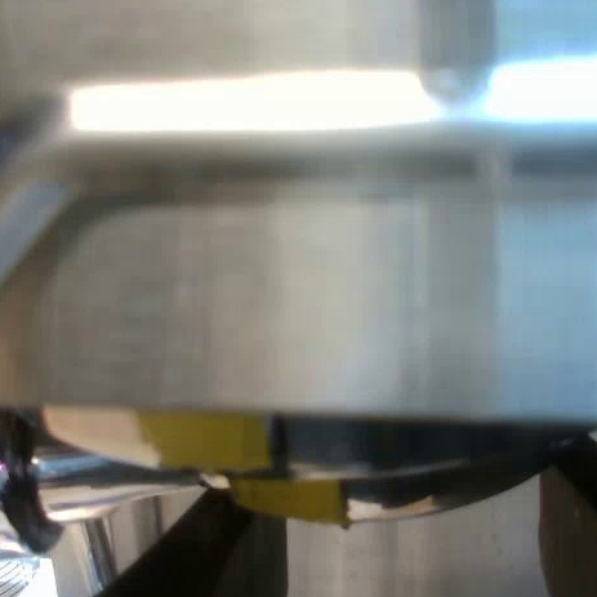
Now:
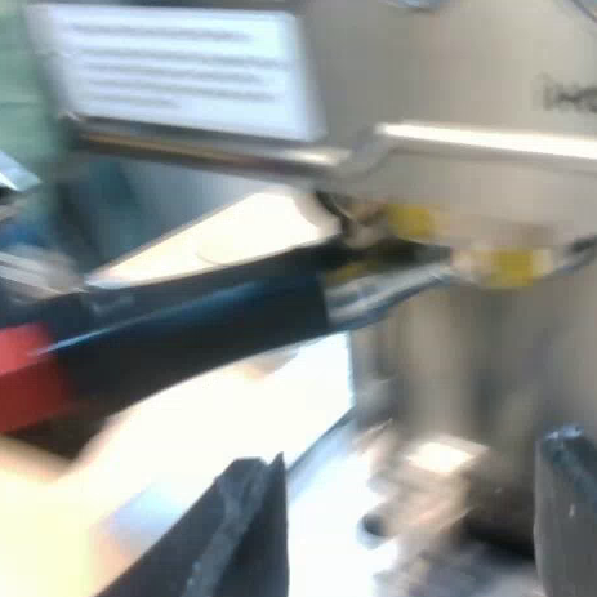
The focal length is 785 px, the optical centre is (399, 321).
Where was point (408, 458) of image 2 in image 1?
out of view
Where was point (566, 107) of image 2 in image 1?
out of view
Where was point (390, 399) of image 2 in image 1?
out of view
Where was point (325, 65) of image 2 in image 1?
out of view
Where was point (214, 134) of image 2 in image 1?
out of view
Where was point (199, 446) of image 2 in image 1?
out of view
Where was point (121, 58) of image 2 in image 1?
out of view
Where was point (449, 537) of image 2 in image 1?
out of view
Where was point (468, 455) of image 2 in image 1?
out of view
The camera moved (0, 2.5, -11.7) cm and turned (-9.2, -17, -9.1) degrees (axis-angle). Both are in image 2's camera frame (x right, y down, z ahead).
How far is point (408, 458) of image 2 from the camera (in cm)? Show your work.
In image 1: out of view, so can't triangulate
Depth by eye ≈ 34.4 cm
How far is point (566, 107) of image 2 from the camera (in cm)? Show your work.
In image 1: out of view, so can't triangulate
Depth by eye ≈ 13.9 cm
